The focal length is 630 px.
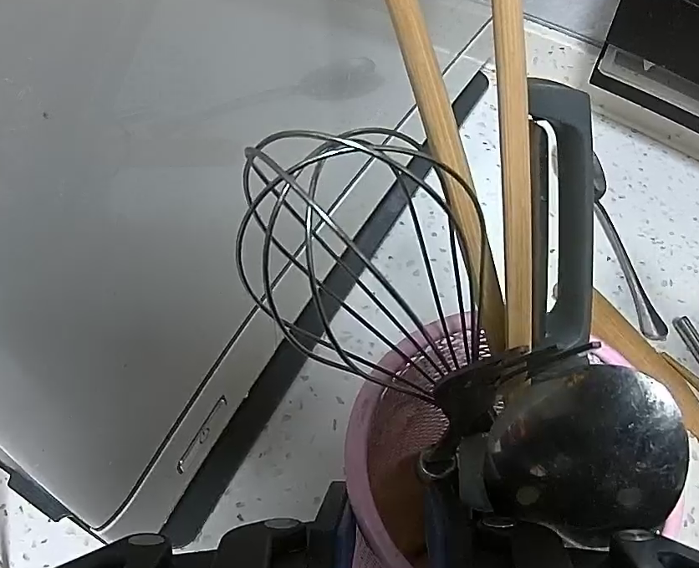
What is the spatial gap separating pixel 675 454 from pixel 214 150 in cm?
10.7

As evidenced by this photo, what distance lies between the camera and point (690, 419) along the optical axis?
23.6 centimetres

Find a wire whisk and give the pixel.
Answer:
(347, 259)

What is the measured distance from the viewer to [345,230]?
244 millimetres

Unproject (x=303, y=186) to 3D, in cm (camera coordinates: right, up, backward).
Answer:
(-1.4, 2.9, -18.7)

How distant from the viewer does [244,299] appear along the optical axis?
0.177m

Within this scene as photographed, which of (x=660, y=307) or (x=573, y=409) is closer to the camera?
(x=573, y=409)

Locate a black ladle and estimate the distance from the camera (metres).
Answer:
(598, 452), 0.089 metres

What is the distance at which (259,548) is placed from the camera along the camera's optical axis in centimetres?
8.5

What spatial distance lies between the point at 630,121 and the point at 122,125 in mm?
343

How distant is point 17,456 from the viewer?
10.5 cm

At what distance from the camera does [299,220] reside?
0.636 feet

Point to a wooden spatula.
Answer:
[690,410]

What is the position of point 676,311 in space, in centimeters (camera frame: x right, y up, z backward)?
(16.0, -1.1, -27.4)

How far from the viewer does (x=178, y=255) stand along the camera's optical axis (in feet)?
0.440

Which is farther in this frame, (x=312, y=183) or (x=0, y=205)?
(x=312, y=183)

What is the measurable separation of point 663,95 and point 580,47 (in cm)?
6.6

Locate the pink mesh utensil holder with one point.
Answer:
(389,401)

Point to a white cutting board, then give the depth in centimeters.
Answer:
(21, 42), 7.1 centimeters

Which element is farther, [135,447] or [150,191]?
[135,447]

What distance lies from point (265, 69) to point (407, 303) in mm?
148

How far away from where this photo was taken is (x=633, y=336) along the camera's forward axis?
259 mm
